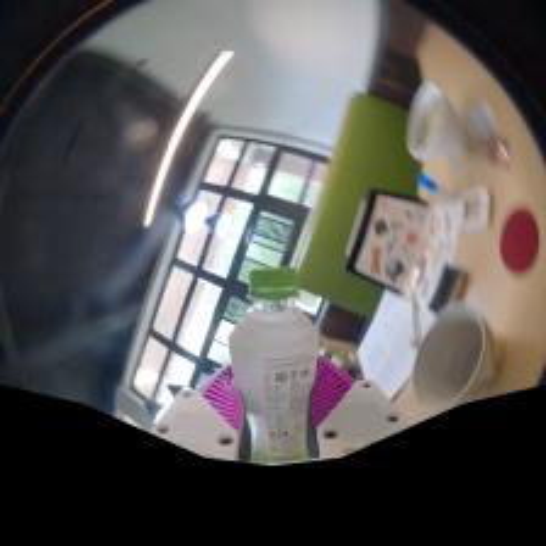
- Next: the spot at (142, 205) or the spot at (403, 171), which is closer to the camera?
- The spot at (403, 171)
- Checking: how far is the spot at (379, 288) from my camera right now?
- ~1.02 m
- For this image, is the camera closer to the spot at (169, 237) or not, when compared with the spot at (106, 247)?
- No
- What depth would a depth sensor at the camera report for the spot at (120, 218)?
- ~2.18 m
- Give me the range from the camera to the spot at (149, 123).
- ~1.87 m
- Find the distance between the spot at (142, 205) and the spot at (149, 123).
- ~1.19 m
